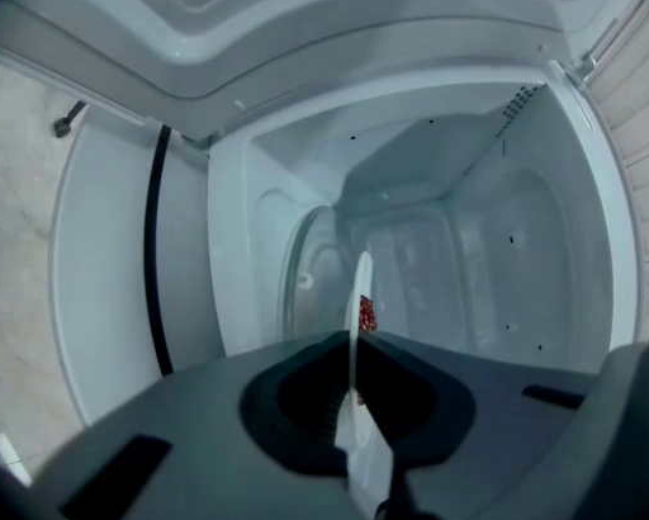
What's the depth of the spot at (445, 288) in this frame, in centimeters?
Roughly 28.1 centimeters from the viewpoint.
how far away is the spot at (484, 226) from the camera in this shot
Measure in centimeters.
18.4 centimeters from the camera.
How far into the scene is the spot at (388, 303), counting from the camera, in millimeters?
The camera is 321 millimeters from the spot at (388, 303).
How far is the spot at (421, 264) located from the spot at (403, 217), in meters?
0.085 meters or so.
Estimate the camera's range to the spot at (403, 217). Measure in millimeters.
It's 295 millimeters away.
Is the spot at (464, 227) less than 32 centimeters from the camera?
yes
